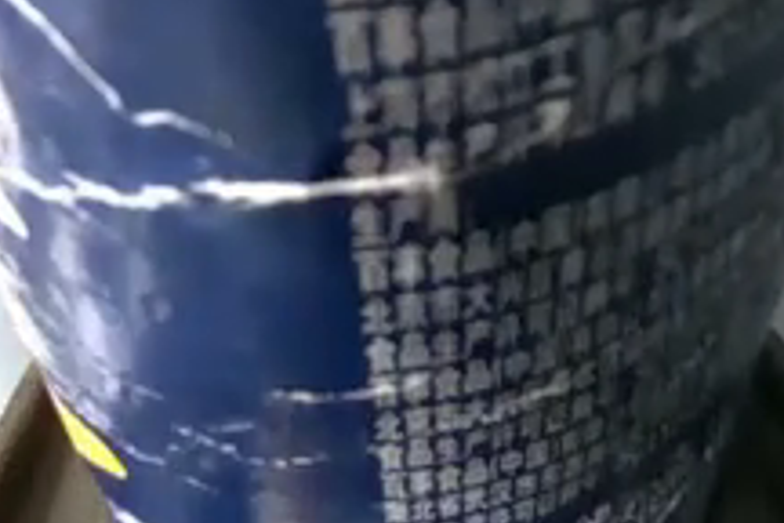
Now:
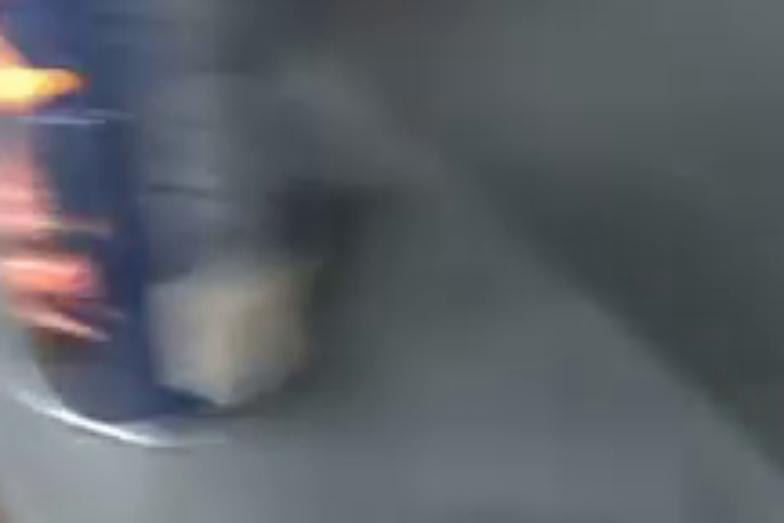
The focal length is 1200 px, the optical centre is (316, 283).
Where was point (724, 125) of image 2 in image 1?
out of view
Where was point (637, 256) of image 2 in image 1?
out of view
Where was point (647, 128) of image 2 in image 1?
out of view
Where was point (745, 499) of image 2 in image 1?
out of view
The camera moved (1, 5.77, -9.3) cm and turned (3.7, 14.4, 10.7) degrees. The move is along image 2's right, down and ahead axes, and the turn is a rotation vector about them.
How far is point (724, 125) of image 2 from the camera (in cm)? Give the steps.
Same point in image 1: out of view, so can't triangulate
Depth ≈ 31.9 cm
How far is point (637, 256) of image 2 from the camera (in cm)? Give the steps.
Same point in image 1: out of view, so can't triangulate
Depth ≈ 29.0 cm
